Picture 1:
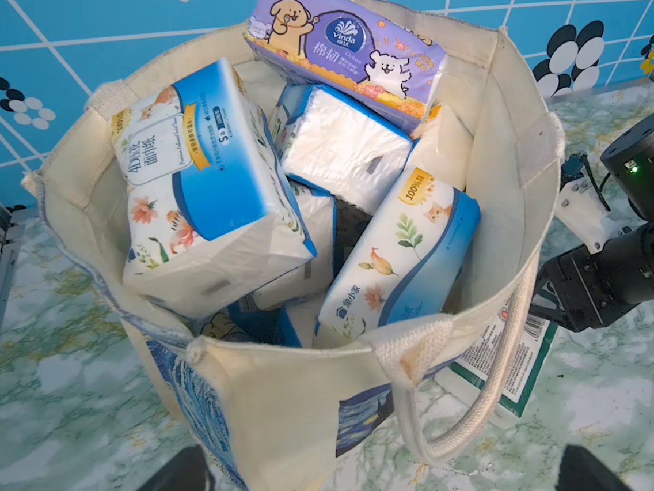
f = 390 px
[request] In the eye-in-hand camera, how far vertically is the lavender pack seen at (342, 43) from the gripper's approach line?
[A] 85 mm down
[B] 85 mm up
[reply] B
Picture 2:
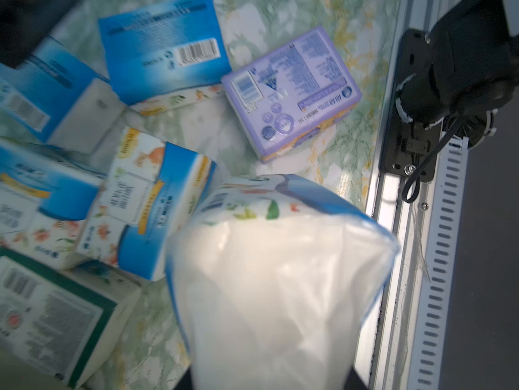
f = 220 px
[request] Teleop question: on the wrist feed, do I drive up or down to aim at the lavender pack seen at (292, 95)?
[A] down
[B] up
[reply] B
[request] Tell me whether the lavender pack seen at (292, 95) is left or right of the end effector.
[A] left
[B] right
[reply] B
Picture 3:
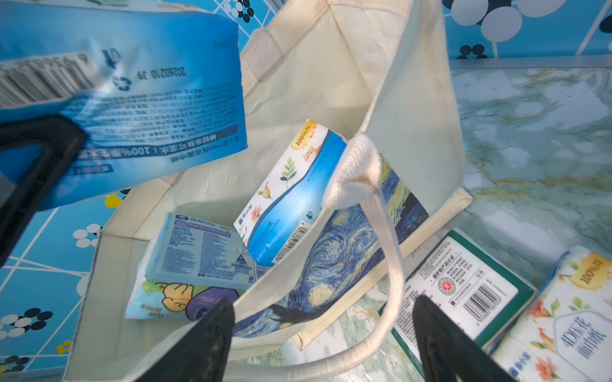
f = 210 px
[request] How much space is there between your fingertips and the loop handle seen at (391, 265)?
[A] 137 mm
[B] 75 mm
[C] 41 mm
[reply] B
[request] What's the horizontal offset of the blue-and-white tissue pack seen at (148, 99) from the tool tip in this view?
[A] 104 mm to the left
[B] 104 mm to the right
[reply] A
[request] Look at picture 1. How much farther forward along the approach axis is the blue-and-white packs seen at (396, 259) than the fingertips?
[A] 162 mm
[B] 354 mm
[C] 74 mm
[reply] A
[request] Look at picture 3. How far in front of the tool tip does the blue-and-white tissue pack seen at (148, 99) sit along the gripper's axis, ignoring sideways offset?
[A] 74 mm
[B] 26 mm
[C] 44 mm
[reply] A
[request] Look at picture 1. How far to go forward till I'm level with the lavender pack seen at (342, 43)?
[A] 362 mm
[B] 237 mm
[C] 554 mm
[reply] B
